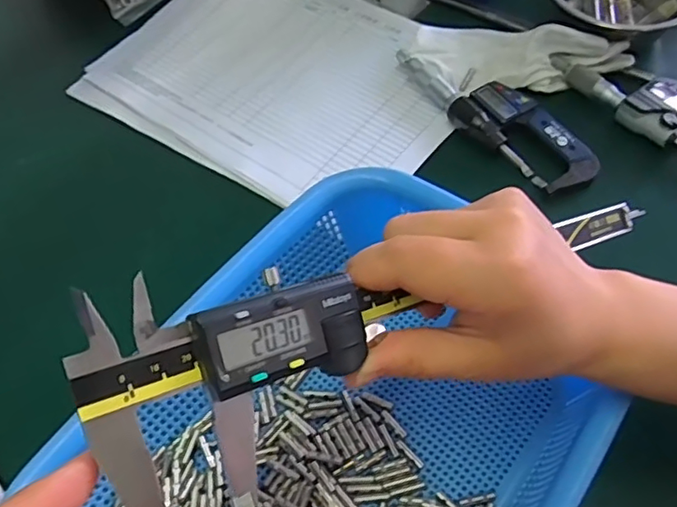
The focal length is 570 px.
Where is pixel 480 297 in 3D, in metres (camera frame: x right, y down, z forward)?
(0.051, 0.016, 0.201)

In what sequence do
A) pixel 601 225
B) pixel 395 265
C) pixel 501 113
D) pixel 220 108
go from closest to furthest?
pixel 395 265
pixel 601 225
pixel 501 113
pixel 220 108

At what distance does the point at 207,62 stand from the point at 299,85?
3.50 inches

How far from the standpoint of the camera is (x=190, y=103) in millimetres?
490

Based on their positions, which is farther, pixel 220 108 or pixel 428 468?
pixel 220 108

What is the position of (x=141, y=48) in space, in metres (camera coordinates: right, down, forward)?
(-0.172, -0.180, 0.528)

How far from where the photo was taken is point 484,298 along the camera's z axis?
20.1cm

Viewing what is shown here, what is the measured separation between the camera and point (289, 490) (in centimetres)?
31.8

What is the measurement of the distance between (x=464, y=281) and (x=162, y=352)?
0.10m

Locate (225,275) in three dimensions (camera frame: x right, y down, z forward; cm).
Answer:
(-6.3, 1.3, 33.0)

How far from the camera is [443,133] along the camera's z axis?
0.44 metres

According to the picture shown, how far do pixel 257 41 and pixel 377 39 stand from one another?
10.7cm

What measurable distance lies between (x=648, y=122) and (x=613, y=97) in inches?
1.33

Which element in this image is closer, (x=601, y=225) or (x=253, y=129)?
(x=601, y=225)

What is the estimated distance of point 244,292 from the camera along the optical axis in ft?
1.10

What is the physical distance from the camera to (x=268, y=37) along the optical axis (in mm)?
523

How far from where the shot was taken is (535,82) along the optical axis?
446mm

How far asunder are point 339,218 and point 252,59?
22.4cm

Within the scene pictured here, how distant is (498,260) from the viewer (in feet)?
0.64

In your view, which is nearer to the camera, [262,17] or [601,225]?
[601,225]

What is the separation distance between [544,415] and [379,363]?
6.35 inches

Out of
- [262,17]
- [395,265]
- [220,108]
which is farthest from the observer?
[262,17]

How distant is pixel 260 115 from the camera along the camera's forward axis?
47.5 centimetres
